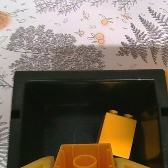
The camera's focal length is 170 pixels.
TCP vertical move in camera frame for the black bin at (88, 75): up
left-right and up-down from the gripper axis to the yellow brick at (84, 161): left: 0.0 centimeters, up: 0.5 centimeters
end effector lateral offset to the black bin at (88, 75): right: 0.4 centimeters
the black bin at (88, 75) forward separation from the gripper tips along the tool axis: 6.2 centimeters
